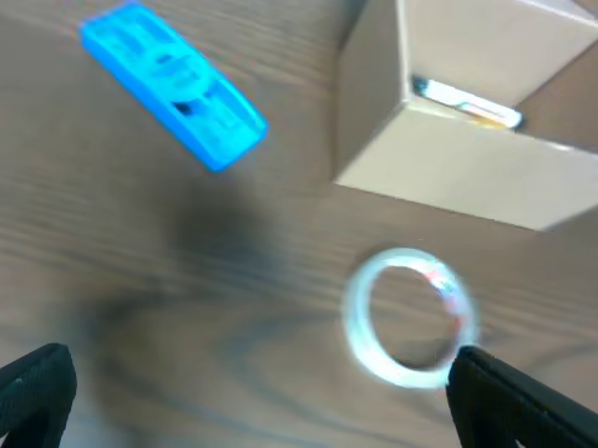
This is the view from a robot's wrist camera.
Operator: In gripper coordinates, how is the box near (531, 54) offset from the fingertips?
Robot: Right 9.1 in, up 2.1 in, forward 11.7 in.
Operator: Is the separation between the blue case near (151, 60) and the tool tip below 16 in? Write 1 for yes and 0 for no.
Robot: 1
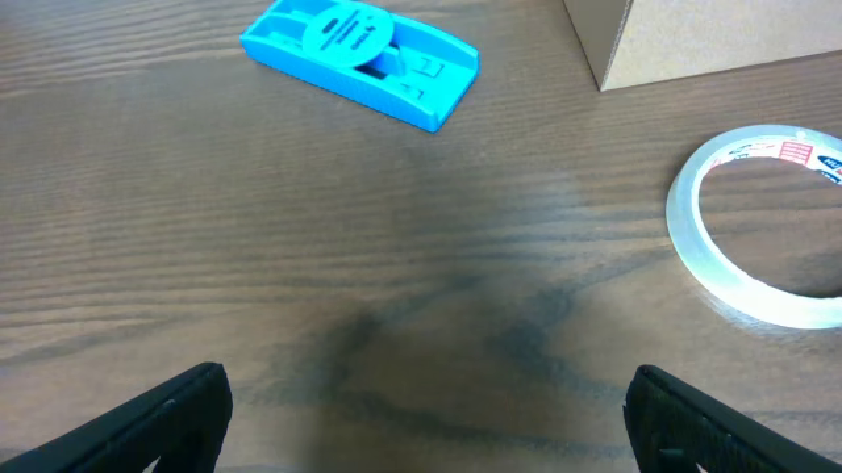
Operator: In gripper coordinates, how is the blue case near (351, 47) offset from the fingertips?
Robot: Left 1.6 in, up 2.5 in, forward 7.3 in.
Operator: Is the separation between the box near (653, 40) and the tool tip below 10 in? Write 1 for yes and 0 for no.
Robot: 1
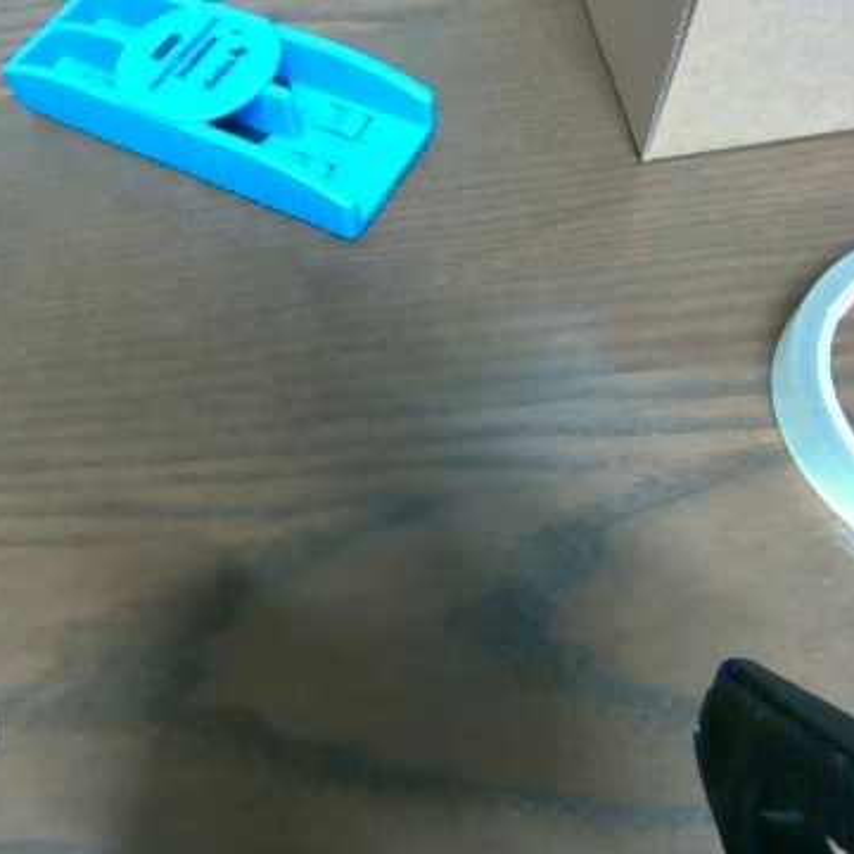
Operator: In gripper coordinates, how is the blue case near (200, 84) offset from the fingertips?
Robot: Left 1.6 in, up 2.5 in, forward 7.4 in.
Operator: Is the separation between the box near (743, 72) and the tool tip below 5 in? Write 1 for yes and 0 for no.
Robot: 0
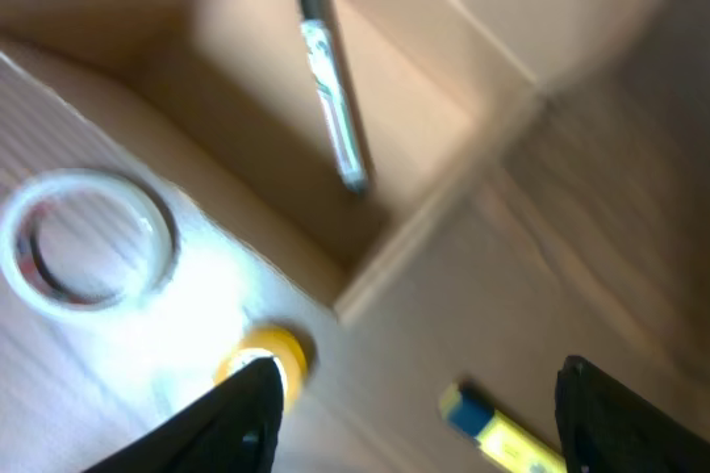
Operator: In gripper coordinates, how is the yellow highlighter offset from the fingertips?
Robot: Right 2.7 in, down 7.4 in, forward 5.3 in.
